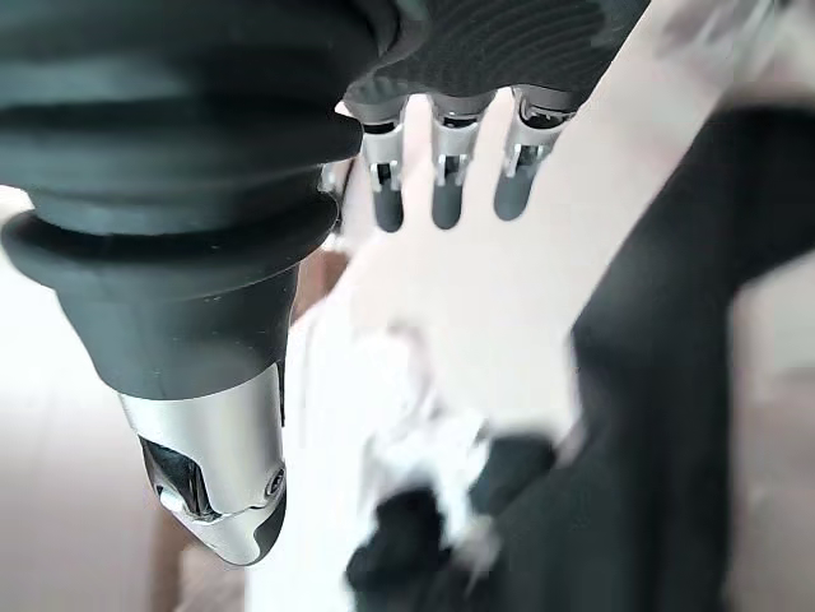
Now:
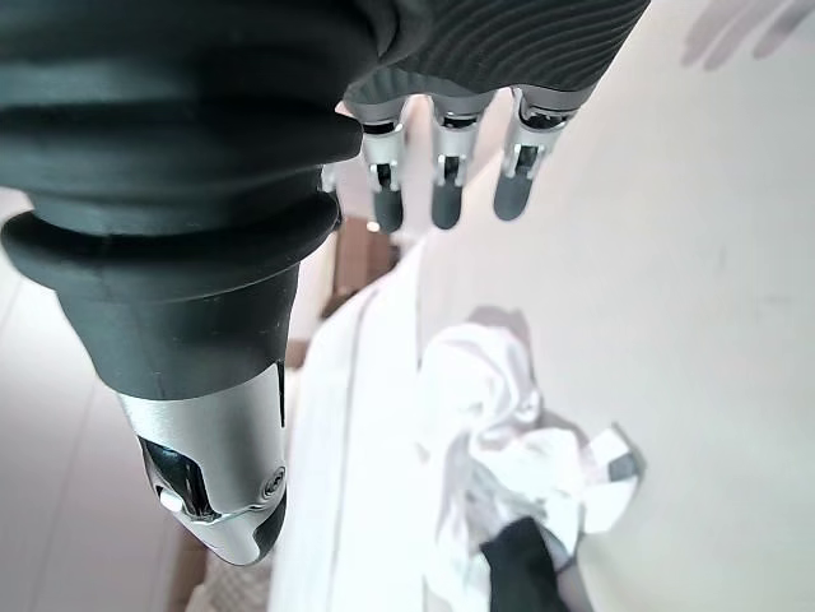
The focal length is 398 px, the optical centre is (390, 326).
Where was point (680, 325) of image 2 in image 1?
[525, 334]
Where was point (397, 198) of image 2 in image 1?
on the gripper
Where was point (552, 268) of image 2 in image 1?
[442, 287]
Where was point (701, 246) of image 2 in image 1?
[539, 268]
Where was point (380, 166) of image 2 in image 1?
on the gripper
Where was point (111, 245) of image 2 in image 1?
on the gripper
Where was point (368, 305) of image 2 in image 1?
[313, 322]
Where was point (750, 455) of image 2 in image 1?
[570, 437]
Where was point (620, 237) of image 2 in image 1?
[488, 261]
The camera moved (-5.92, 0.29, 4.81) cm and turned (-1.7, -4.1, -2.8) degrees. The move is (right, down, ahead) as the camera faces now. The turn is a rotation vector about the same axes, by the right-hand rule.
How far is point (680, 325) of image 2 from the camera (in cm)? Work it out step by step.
In image 1: (525, 334)
Lens distortion: small
Without the rotation = (525, 334) rotated by (1.7, 4.1, 2.8) degrees = (557, 330)
Shift in x = 557 − 680 = -123 px
Pixels from centre = 557 − 390 = 167 px
Depth = (focal length × move right − pixels from centre × move ahead) ÷ shift = (398 × (-5.92) − 167 × 4.81) ÷ (-123) = (-2356.16 − 803.27) ÷ (-123) = -3159.43 ÷ (-123) = 25.7 cm
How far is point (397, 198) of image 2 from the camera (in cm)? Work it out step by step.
In image 1: it moves with the camera, so can't triangulate
Depth by eye ≈ 16.5 cm
